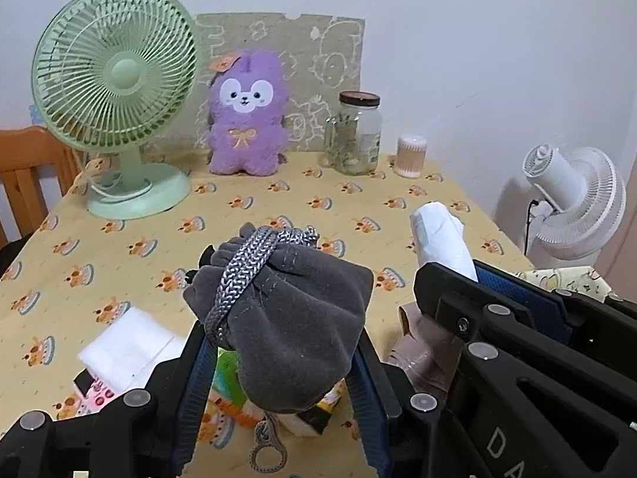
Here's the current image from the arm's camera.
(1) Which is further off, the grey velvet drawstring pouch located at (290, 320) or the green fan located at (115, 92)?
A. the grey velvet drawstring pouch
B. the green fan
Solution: B. the green fan
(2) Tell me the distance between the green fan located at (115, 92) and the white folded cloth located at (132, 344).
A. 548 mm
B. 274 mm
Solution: B. 274 mm
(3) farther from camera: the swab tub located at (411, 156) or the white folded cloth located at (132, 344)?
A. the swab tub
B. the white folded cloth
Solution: A. the swab tub
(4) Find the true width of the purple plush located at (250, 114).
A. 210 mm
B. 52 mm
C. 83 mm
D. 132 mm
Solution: D. 132 mm
